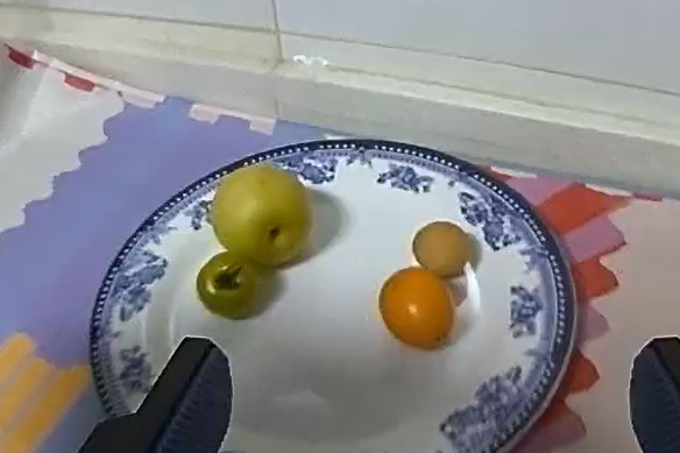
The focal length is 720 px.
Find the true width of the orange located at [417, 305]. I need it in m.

0.031 metres wide.

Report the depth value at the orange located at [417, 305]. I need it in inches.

Roughly 11.4 inches.

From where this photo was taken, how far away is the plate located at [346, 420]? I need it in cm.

Somewhere near 27.0 centimetres.

